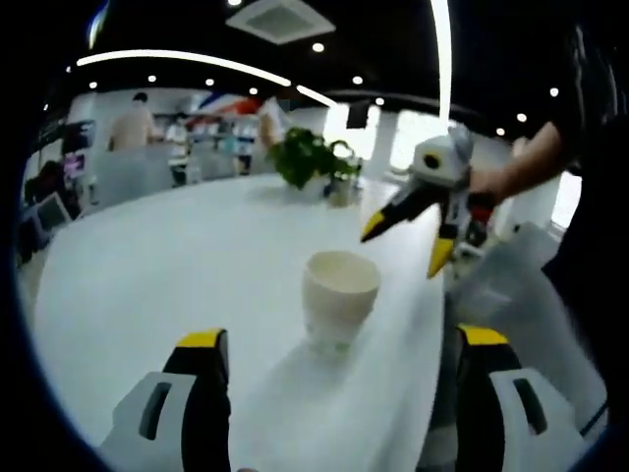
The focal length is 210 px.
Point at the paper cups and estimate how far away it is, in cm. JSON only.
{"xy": [339, 295], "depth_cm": 16.4}
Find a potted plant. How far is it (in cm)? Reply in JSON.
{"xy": [314, 158], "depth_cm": 73.8}
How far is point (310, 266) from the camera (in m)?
0.20
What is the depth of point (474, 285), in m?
0.33
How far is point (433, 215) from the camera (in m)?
1.04
